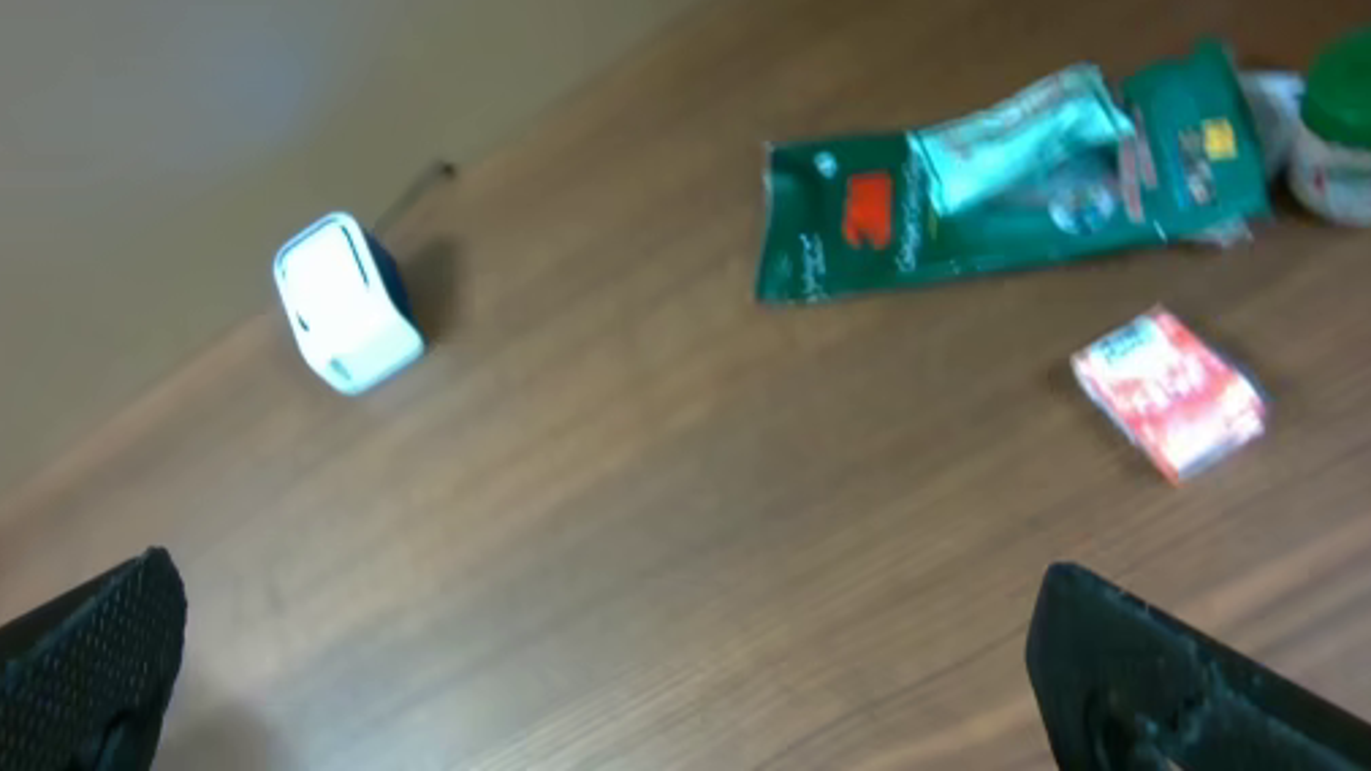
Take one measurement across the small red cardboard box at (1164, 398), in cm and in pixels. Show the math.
Real size ≈ 6.0 cm
Opposite edges: (1126, 437), (1213, 350)
Size in the image = sqrt((1213 - 1126)^2 + (437 - 350)^2) = 123 px
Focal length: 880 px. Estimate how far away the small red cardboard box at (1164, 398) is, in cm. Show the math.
Distance from the camera = focal length * real size / size in the image = 880 * 6.0 / 123 = 42.9 cm
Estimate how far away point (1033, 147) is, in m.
0.529
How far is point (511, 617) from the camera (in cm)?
57.1
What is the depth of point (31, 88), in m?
0.679
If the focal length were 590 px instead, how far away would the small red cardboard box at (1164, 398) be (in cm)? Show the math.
Distance from the camera = focal length * real size / size in the image = 590 * 6.0 / 123 = 28.8 cm
